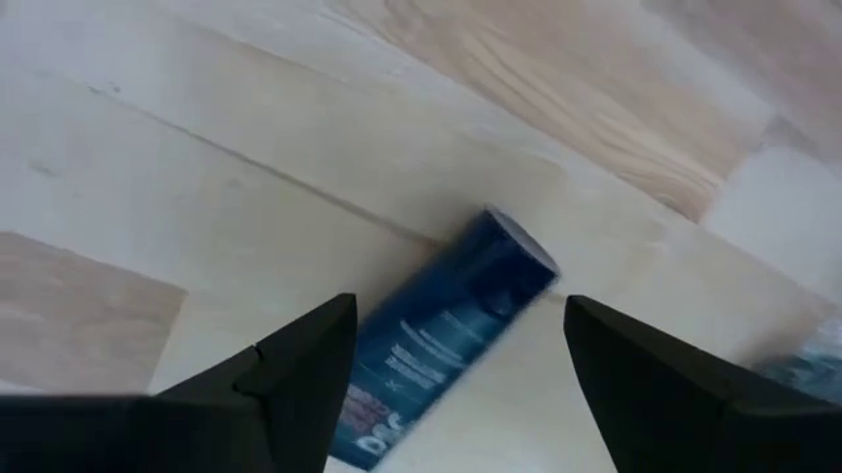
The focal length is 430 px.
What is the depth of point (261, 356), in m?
0.070
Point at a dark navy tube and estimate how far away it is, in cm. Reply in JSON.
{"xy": [440, 321], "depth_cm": 12.0}
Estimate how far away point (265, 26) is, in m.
0.107
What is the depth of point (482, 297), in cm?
11.8
